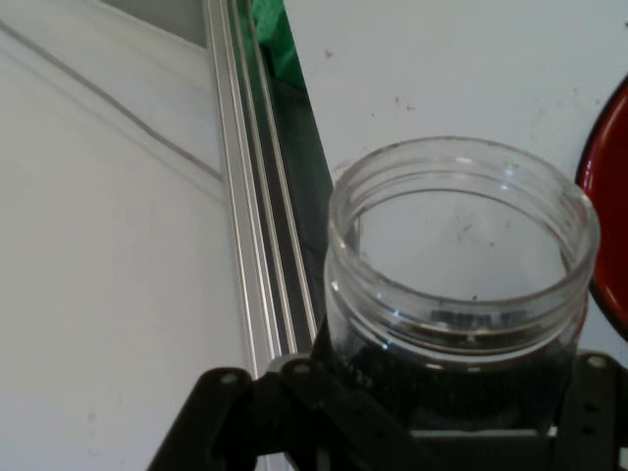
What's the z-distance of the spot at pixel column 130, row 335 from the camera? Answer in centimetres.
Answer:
It's roughly 56.9 centimetres from the lens.
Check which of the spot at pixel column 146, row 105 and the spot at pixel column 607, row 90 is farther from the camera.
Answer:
The spot at pixel column 146, row 105, it's more distant.
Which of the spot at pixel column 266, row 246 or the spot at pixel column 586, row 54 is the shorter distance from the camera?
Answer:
The spot at pixel column 586, row 54, by the look of it.
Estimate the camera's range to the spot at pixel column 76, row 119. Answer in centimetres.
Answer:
That's 69.1 centimetres.
